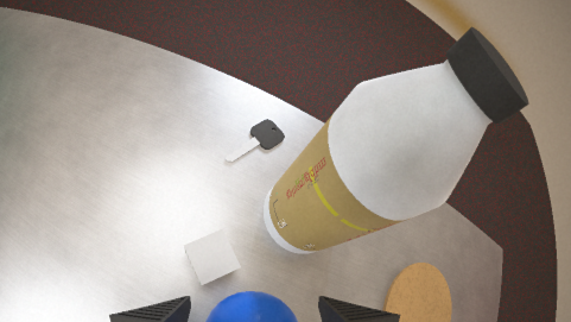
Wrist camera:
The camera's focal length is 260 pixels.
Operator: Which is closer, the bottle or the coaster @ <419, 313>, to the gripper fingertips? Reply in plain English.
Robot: The bottle is nearer.
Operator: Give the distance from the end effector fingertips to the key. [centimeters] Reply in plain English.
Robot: 13.1 cm.
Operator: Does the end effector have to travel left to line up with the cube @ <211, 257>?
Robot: yes
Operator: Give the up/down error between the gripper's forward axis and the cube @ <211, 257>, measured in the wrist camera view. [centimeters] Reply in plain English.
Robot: Move 2.0 cm up.
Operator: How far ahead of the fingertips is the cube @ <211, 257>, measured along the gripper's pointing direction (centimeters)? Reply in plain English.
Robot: That'd be 1.8 cm.
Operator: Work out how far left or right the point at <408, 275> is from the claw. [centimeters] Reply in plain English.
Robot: About 14.0 cm right, I think.
